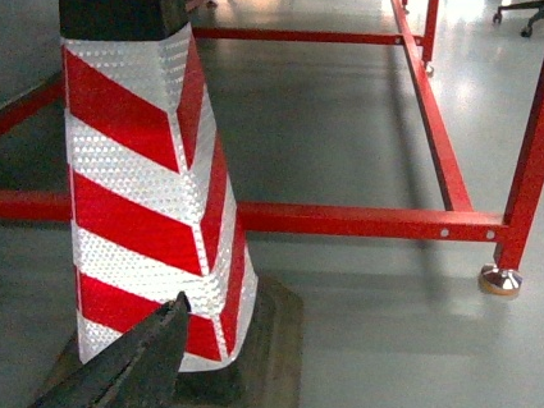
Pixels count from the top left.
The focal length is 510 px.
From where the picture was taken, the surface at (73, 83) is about 525 mm away.
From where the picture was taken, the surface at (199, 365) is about 670 mm away.
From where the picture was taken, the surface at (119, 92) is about 525 mm away.
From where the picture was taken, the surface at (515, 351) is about 805 mm away.
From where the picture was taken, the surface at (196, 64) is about 590 mm away.
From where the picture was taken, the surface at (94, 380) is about 80 mm away.
